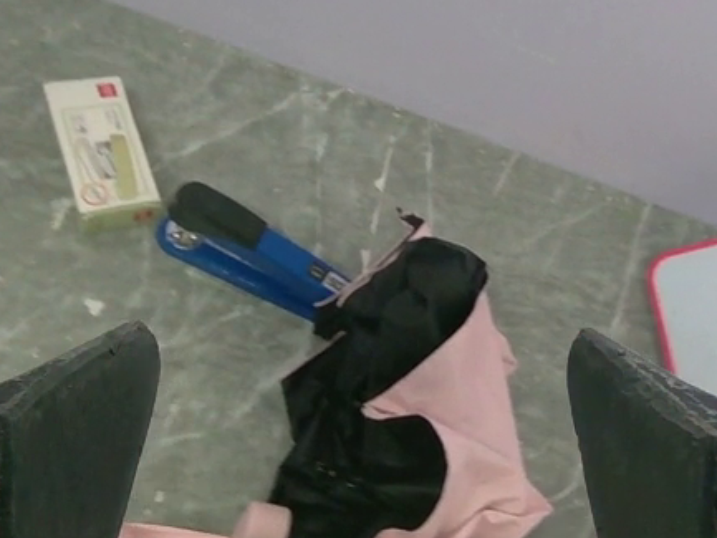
Q1. Need depth of point x=507, y=250 from the camera. Reply in plain English.
A1. The depth is 626 millimeters.

Q2. What's the z-distance of point x=5, y=292 from the camera? Reply in plain English.
A2. 483 millimeters.

Q3. Is point x=707, y=19 farther from the camera than point x=168, y=43, or is it the other way around? Reply in plain English.
A3. Probably point x=168, y=43.

Q4. depth from camera for point x=492, y=535
Reply in plain English.
A4. Point x=492, y=535 sits about 402 millimeters away.

Q5. What's the camera depth reading for point x=197, y=393? Reply in plain English.
A5. The depth is 490 millimeters.

Q6. What distance is point x=110, y=217 from the camera at? Reply in plain English.
A6. Its depth is about 501 millimeters.

Q7. Taking depth into account, what's the distance between point x=110, y=217 and point x=197, y=393? Reply in plain English.
A7. roughly 135 millimeters

Q8. Give the 3D distance separating point x=507, y=250 and point x=492, y=535. Reply in plain English.
A8. approx 285 millimeters

